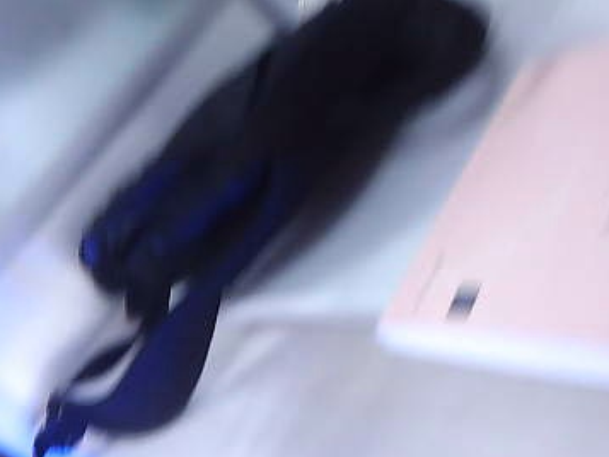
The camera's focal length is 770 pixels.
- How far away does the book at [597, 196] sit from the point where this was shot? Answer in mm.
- 378 millimetres
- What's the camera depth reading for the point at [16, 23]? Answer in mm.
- 863 millimetres
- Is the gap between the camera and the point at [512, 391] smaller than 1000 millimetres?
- yes
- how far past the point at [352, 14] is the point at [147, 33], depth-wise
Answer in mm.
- 423 millimetres
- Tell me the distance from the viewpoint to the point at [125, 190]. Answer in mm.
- 581 millimetres
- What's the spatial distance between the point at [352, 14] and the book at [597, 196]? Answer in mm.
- 236 millimetres
